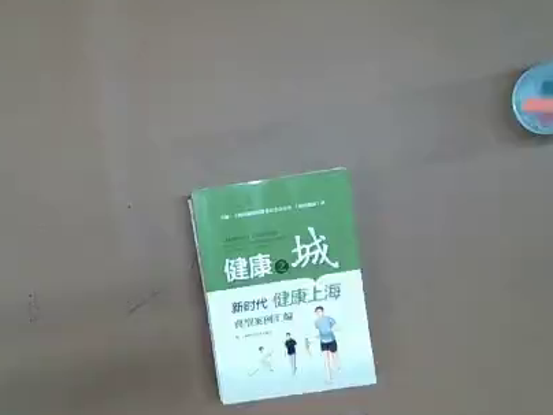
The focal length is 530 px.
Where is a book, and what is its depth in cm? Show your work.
Position in the image: (277, 241)
Edges: (268, 180), (298, 394)
Size in pixels = sqrt((298 - 268)^2 + (394 - 180)^2) = 216 px
Physical size ≈ 24.0 cm
Depth = focal length * physical size / size in pixels = 530 * 24.0 / 216 = 58.9 cm
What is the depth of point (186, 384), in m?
0.626
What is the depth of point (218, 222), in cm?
58.1
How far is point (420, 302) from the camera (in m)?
0.630
